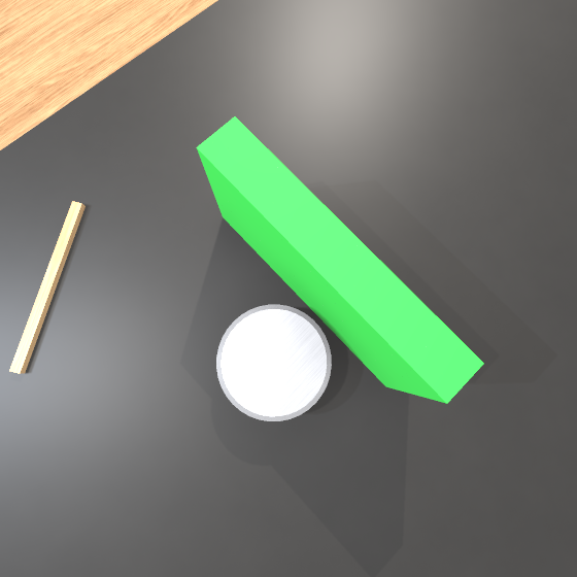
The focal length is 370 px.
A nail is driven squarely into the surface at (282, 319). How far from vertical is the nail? 0 deg.
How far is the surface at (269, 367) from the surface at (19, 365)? 20 cm.
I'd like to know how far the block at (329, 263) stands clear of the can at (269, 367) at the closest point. 1 cm.
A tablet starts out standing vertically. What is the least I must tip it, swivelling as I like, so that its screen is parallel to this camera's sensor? 79 deg.
